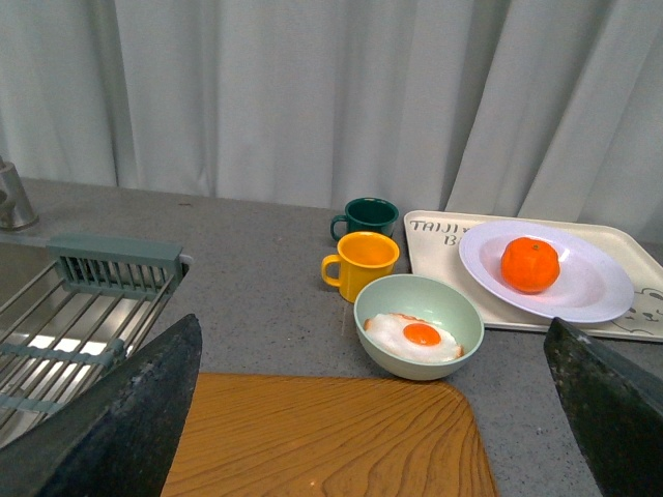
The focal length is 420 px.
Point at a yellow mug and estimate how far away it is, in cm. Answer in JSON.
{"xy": [367, 256], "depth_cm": 52.9}
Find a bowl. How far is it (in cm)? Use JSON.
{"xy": [422, 297], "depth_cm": 48.0}
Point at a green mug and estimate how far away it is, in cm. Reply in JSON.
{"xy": [367, 214], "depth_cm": 61.2}
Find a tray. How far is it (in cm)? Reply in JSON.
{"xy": [433, 233], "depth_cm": 67.1}
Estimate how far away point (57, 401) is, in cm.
44.5
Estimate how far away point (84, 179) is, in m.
0.756
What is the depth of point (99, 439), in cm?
6.2
